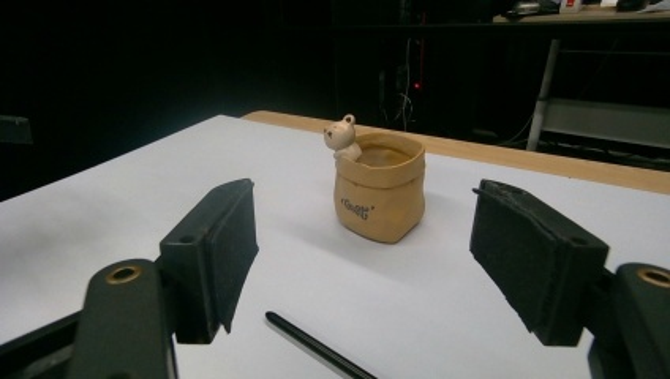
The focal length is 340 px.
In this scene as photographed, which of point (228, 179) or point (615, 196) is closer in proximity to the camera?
point (615, 196)

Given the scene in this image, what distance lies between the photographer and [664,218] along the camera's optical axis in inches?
11.71

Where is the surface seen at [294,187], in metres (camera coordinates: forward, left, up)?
(0.413, 0.048, 0.003)

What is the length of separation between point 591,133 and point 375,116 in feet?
3.069

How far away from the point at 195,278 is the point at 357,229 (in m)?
0.248

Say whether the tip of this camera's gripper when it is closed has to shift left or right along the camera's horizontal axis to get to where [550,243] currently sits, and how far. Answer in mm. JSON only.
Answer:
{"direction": "right", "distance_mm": 28}

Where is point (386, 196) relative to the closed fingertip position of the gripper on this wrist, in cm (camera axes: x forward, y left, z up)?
(16.6, -3.3, 0.1)

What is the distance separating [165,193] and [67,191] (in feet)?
0.496

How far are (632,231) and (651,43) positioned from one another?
54.25 inches

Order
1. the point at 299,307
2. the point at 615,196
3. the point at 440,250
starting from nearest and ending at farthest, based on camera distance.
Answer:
the point at 299,307 → the point at 440,250 → the point at 615,196

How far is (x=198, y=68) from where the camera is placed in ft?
2.927

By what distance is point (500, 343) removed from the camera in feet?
0.705

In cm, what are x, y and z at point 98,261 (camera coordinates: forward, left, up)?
(32.9, 22.8, -7.0)

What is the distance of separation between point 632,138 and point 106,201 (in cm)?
168.3

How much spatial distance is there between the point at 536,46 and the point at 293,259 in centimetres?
161.0

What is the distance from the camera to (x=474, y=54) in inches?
58.04

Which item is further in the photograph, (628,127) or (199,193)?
(628,127)

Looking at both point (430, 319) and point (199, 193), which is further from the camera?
point (199, 193)

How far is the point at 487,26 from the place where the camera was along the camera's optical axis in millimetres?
969

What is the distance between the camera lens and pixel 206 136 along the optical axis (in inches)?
23.36

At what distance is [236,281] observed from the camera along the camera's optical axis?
86 millimetres

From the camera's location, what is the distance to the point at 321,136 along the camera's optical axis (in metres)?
0.539

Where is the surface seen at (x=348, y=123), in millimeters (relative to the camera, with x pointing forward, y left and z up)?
(286, -12, 55)

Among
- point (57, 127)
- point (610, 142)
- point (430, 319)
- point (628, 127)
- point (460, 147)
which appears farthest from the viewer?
point (610, 142)

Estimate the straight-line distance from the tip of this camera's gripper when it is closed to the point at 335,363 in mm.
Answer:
143

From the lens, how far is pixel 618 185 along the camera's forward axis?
0.383 m

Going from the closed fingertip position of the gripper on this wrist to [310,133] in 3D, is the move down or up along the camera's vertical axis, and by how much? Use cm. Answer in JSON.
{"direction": "up", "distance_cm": 9.7}
